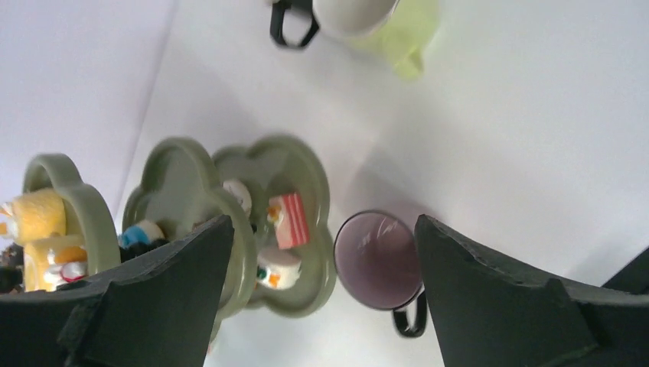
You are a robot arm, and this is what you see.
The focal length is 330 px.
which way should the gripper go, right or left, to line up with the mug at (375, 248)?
right

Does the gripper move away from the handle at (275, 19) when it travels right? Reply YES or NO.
YES

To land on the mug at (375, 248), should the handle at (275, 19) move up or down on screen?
down

